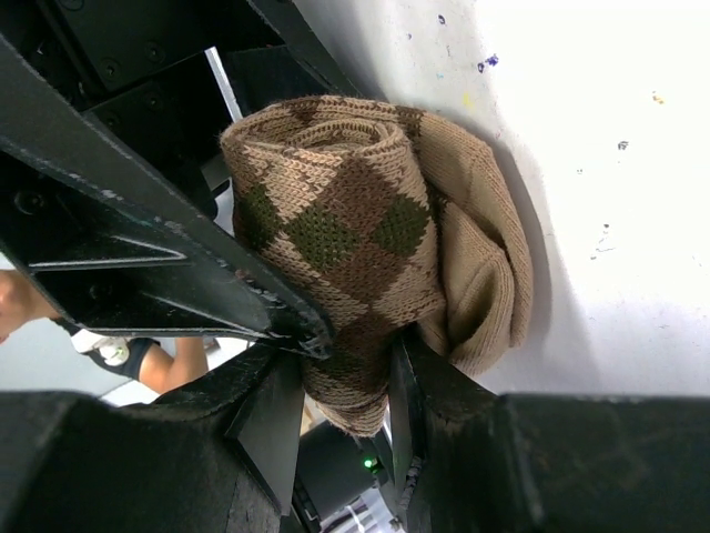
The distance between the lens and the point at (303,182) is 8.8 centimeters.
Checking the point at (688,392) against the point at (72,458), the farther from the camera turns out to be the point at (688,392).
The nearer to the camera, of the point at (22,455) and the point at (421,378), is the point at (22,455).
The estimated distance from the point at (303,182) to the point at (72,458) is 6.4 centimeters.
The range from the camera to the point at (574,137) is 8.1 centimeters.
The point at (636,210) appears at a camera distance of 7.6 centimeters.
Straight-line distance, the point at (574,137) to the point at (421,378): 5.4 centimeters.
